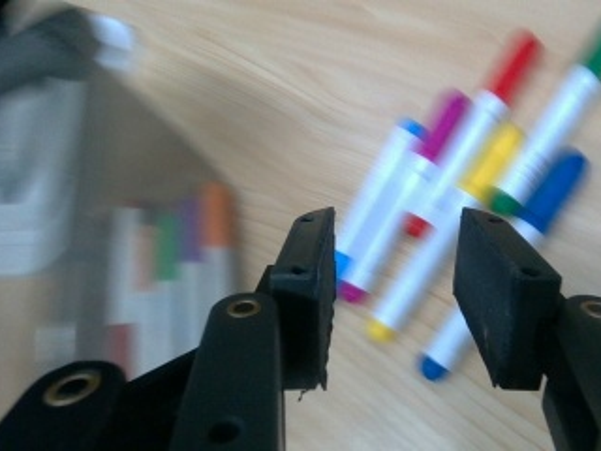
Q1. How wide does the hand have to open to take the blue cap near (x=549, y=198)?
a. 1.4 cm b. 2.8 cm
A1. a.

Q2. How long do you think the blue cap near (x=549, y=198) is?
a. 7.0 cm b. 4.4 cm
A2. b.

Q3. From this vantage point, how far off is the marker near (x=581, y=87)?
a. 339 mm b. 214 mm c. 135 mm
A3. b.

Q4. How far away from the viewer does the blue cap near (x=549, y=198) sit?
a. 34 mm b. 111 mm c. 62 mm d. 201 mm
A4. d.

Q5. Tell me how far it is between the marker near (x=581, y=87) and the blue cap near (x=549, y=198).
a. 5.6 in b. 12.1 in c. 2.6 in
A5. c.

